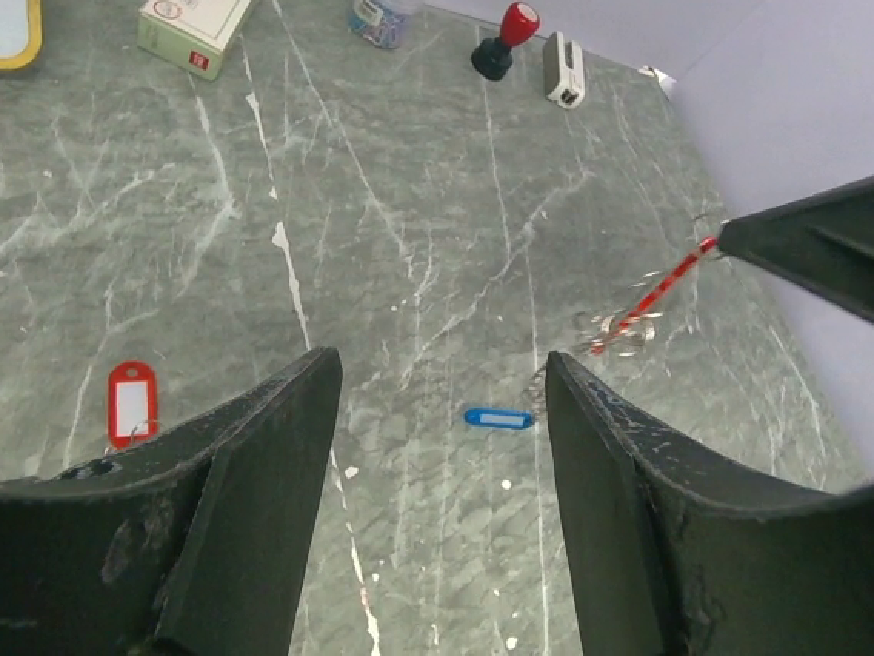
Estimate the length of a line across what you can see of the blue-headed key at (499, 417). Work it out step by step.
Actual span ≈ 4.9 cm
Edges: (463, 415), (534, 420)
Span in the image = √((534 - 463)² + (420 - 415)²) = 71 px
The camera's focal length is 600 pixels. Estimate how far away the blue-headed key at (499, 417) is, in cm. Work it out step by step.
Distance from the camera = focal length · actual span / span in the image = 600 · 4.9 / 71 = 41.4 cm
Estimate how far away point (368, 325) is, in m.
0.415
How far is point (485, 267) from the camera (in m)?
0.501
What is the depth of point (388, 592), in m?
0.338
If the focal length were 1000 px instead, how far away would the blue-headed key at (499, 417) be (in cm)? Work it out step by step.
Distance from the camera = focal length · actual span / span in the image = 1000 · 4.9 / 71 = 69.0 cm
